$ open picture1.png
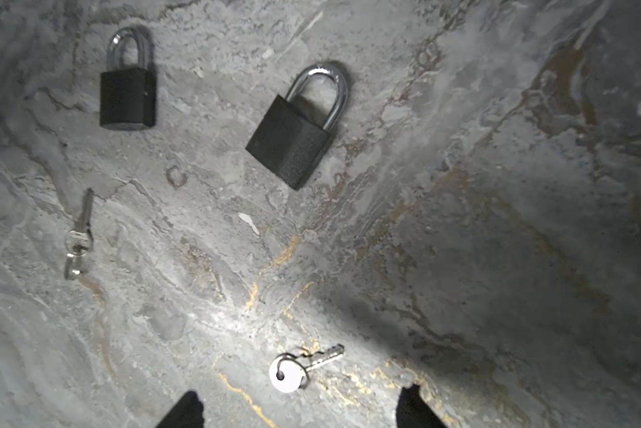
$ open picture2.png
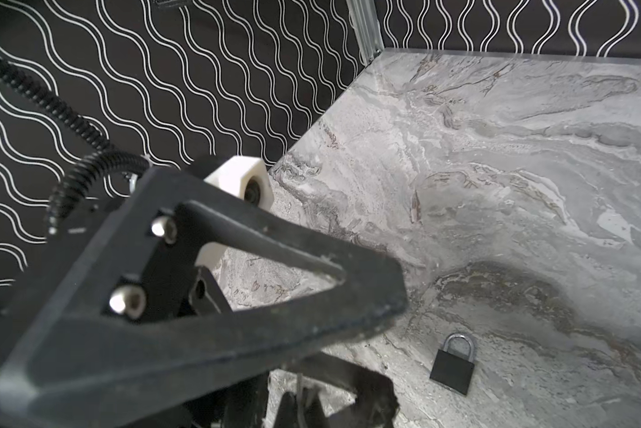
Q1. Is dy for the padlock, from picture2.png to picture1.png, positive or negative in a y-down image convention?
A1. Negative.

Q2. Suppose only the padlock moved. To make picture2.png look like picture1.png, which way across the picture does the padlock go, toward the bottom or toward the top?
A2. Toward the top.

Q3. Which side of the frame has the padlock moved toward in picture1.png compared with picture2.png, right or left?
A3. Left.

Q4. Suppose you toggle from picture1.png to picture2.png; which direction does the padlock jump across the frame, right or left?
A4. Right.

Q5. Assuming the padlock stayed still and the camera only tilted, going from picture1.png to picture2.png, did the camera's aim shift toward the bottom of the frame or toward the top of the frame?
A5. Toward the top of the frame.

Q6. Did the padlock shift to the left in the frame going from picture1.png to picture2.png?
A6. No.

